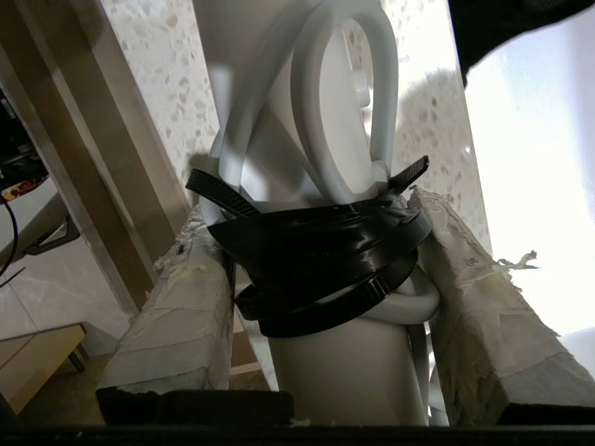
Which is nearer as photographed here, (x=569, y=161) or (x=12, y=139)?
(x=569, y=161)

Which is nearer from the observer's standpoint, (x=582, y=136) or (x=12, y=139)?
(x=582, y=136)

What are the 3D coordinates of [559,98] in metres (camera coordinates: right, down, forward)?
(0.202, -0.096, 0.312)

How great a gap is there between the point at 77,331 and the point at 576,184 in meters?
1.521

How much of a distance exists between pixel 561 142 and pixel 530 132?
0.085 ft

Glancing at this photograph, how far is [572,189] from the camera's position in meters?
0.327

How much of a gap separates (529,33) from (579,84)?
5.8 cm

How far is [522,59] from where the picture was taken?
30.4 cm

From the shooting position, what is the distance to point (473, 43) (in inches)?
11.52

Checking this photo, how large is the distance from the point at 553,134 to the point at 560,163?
24 mm

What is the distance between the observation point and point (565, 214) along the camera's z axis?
33.2 cm

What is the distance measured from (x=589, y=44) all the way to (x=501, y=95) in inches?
2.79

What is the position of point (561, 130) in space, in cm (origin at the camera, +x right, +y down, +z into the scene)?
(20.7, -7.3, 31.8)

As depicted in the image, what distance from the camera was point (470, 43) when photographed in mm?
293

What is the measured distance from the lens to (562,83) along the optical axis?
1.016ft

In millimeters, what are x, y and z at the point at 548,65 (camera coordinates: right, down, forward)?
(189, -119, 306)

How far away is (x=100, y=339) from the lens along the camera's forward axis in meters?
1.435

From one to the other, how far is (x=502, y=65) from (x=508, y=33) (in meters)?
0.023

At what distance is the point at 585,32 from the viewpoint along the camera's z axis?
300 mm

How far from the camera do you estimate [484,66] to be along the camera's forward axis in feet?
0.994
